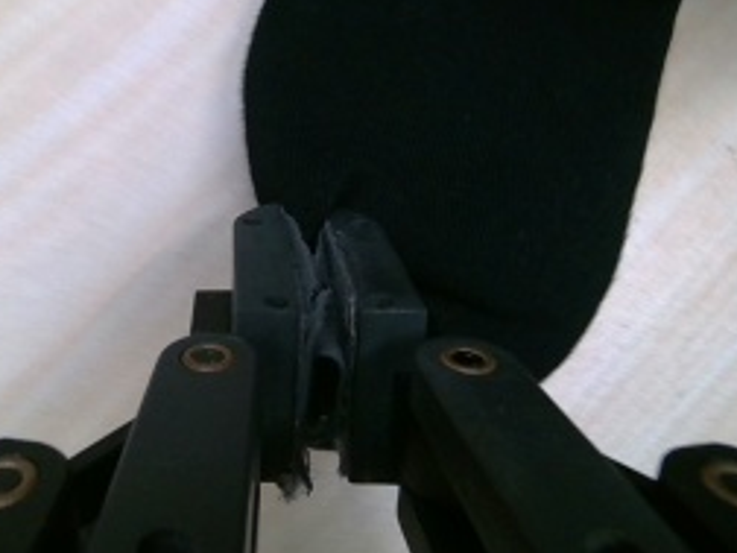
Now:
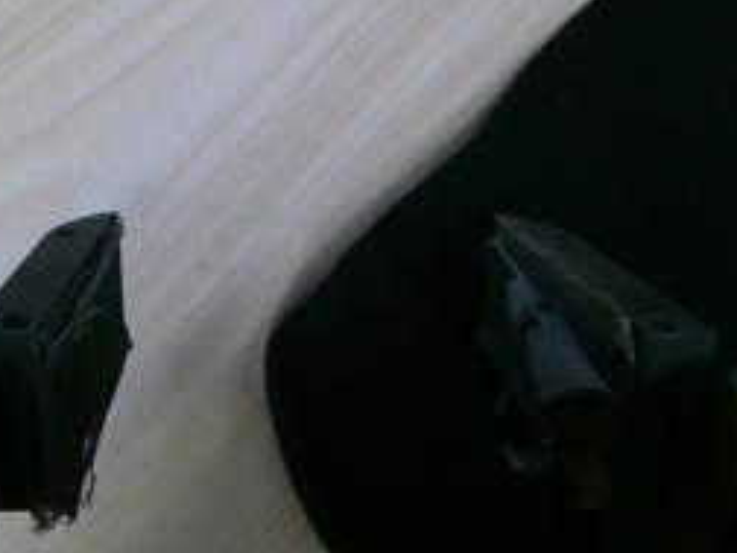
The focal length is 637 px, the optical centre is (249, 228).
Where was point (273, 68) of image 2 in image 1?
[105, 291]
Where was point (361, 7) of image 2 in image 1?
[212, 214]
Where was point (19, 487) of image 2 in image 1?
on the gripper
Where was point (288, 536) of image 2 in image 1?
out of view
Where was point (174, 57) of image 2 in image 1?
out of view
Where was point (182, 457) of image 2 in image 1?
out of view
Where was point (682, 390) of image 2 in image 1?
on the gripper
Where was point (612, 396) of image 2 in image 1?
on the gripper
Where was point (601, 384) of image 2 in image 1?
on the gripper
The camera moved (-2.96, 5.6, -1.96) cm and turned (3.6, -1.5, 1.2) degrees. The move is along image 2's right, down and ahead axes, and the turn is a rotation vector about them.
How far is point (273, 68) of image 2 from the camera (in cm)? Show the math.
Same point in image 1: (105, 291)
Lens distortion: small
Corrected for the turn = (105, 291) rotated by (-3.6, 1.5, -1.2) degrees = (123, 334)
Shift in y = 334 - 68 = 266 px
Pixels from centre = 334 - 228 = 106 px
Depth = (focal length * move down - pixels from centre * move ahead) / shift = (637 * 5.6 - 106 * (-1.96)) / 266 = (3567.2 - (-207.76)) / 266 = 3774.96 / 266 = 14.2 cm
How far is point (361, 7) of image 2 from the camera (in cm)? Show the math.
Same point in image 1: (212, 214)
Lens distortion: small
Corrected for the turn = (212, 214) rotated by (-3.6, 1.5, -1.2) degrees = (229, 255)
Shift in y = 255 - 7 = 248 px
Pixels from centre = 255 - 228 = 27 px
Depth = (focal length * move down - pixels from centre * move ahead) / shift = (637 * 5.6 - 27 * (-1.96)) / 248 = (3567.2 - (-52.92)) / 248 = 3620.12 / 248 = 14.6 cm
